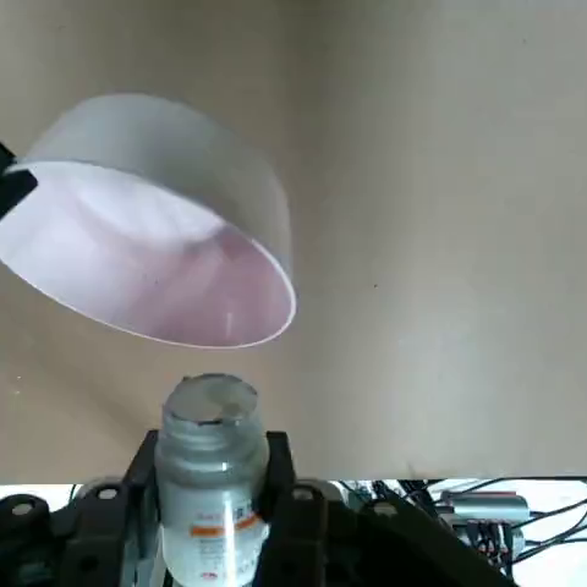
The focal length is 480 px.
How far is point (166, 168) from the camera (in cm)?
18.1
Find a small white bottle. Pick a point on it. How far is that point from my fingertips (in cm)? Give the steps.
Where the fingertips would meet: at (219, 454), depth ≈ 15.6 cm
Small white bottle: at (213, 449), depth ≈ 12.1 cm
Ahead = object depth − fingertip depth = 12.1 − 15.6 = -3.5 cm
Right of the fingertips ≈ 0.0 cm
Down from the fingertips ≈ -1.3 cm
Straight-line distance = √(ahead² + right² + down²) = √((-3.5)² + 0.0² + (-1.3)²) = 3.7 cm
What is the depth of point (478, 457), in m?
0.59
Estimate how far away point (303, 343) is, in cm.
51.3
